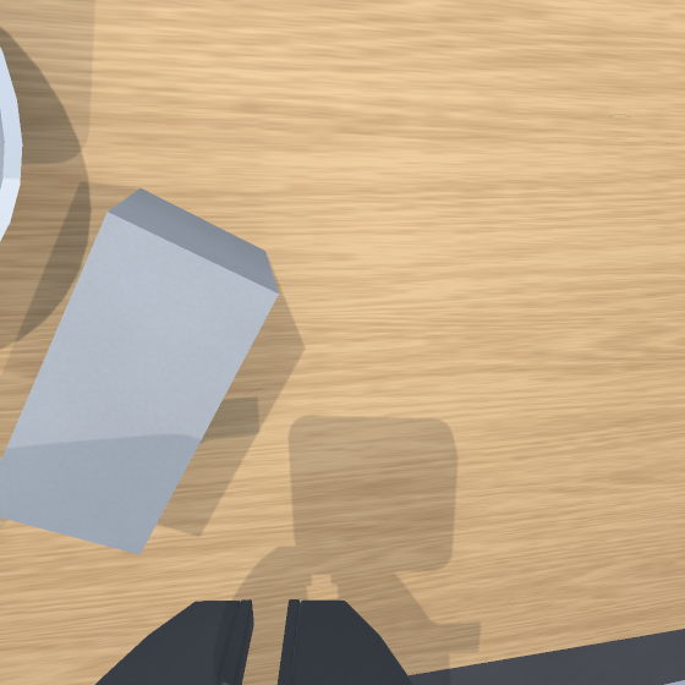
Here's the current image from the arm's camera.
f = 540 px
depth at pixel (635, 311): 6.7 inches
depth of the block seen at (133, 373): 4.1 inches
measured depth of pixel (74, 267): 5.3 inches
